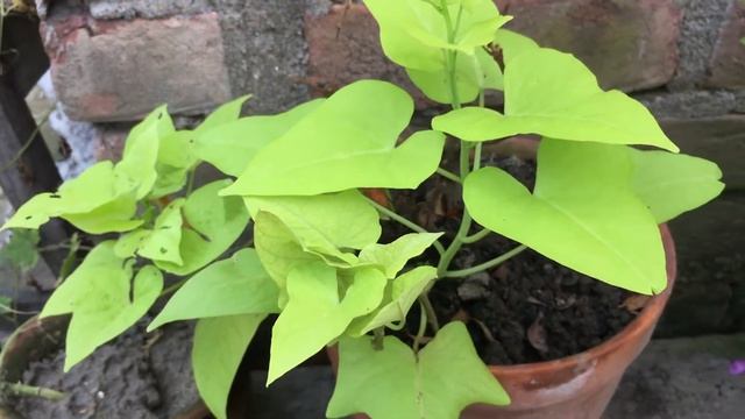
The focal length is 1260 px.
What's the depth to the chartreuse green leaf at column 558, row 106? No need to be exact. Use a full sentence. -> From where the picture was taken, the chartreuse green leaf at column 558, row 106 is about 86cm away.
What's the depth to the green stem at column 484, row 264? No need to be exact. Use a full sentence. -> From where the picture was taken, the green stem at column 484, row 264 is about 94cm away.
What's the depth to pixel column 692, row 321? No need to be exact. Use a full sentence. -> From where the picture was taken, pixel column 692, row 321 is about 131cm away.
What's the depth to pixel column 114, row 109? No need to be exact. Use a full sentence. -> From where the picture was taken, pixel column 114, row 109 is about 112cm away.
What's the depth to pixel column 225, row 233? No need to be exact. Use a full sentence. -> From where the picture was taken, pixel column 225, row 233 is about 96cm away.
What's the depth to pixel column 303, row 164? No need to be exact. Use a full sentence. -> From where the picture was taken, pixel column 303, row 164 is about 86cm away.
